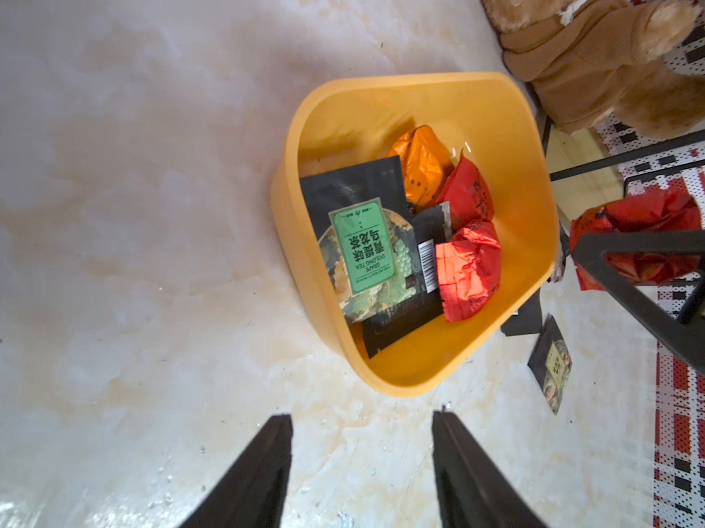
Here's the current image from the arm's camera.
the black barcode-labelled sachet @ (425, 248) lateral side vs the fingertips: Right.
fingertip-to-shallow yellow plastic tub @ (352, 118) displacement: Left: 0.5 cm, then up: 7.9 cm, then forward: 14.2 cm.
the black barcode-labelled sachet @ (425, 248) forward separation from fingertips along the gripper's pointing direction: 13.5 cm.
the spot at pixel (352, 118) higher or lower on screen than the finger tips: Higher.
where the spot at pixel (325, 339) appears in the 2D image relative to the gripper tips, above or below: Above.
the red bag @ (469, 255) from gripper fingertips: 15.0 cm.
